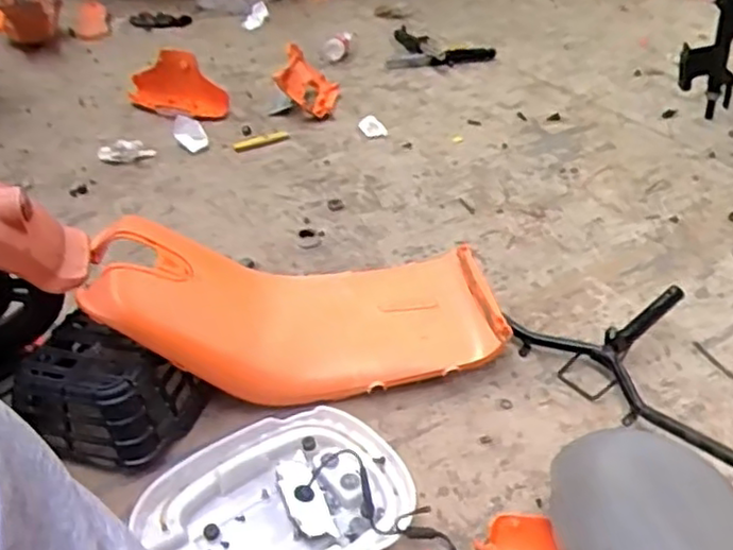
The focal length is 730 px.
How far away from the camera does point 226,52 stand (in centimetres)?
181.9

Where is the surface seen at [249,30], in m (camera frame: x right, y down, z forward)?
(-0.324, -0.676, 2.013)

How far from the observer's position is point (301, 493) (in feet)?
3.164

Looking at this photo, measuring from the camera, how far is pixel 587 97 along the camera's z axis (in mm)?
1877

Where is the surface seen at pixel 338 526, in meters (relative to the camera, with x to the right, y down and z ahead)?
(-0.037, 0.327, 0.951)

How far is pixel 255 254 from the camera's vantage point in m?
1.376

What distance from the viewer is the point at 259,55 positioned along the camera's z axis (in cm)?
185.5

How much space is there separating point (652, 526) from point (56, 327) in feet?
2.819

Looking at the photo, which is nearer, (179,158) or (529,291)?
(529,291)

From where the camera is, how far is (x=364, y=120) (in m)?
1.720

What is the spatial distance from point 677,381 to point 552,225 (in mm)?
444

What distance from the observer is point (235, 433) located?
1.031 meters

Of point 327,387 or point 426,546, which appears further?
point 327,387

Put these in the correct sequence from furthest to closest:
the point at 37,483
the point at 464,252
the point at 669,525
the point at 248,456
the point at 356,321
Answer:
1. the point at 464,252
2. the point at 356,321
3. the point at 248,456
4. the point at 669,525
5. the point at 37,483

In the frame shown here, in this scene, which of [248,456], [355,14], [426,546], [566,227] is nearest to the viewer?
[426,546]

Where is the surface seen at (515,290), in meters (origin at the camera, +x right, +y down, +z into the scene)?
(0.277, 0.029, 1.353)

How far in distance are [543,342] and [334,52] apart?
40.51 inches

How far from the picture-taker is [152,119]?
5.545 ft

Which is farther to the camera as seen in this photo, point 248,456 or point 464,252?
point 464,252

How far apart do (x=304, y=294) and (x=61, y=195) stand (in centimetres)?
65.0

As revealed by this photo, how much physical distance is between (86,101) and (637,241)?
51.76 inches

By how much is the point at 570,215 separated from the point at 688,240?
0.236m

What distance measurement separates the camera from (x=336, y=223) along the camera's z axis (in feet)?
4.756
